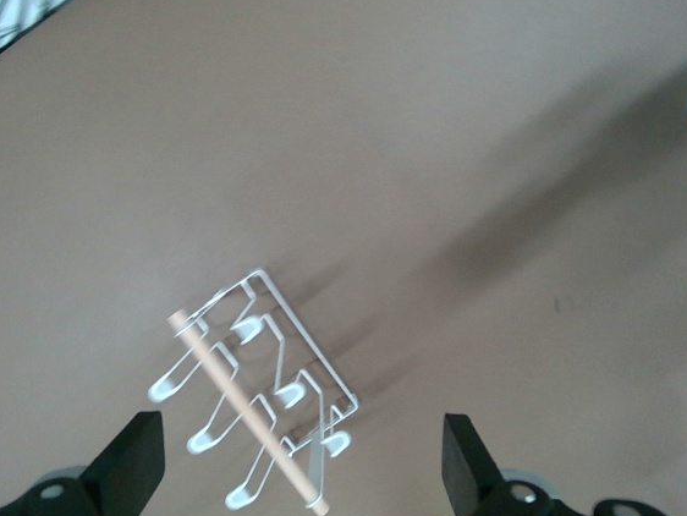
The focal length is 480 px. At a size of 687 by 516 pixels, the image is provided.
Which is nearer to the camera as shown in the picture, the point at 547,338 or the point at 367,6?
the point at 367,6

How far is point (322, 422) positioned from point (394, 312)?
175 millimetres

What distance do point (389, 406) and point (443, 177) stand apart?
31.5 centimetres

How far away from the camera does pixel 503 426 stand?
65.4 centimetres

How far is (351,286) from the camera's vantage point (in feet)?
2.059

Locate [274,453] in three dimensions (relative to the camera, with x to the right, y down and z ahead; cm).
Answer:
(-6.8, 19.2, 46.0)

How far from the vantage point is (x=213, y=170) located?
23.87 inches

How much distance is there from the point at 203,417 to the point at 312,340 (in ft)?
0.605

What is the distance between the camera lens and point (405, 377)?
0.642 meters

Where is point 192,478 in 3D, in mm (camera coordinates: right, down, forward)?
(-209, 306, 644)

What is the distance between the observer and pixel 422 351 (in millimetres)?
640

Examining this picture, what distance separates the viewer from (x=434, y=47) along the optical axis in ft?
1.981

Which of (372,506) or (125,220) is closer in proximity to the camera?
(125,220)

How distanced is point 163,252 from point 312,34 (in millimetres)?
337

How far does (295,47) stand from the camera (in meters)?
0.596

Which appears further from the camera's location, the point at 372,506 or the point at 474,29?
the point at 372,506

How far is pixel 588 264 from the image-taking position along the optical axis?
63.8 cm

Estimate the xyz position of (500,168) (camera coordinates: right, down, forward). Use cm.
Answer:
(20.4, -11.7, 62.1)

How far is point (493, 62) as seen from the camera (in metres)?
0.609

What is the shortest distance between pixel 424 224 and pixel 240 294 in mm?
259

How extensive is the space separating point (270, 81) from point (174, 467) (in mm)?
534
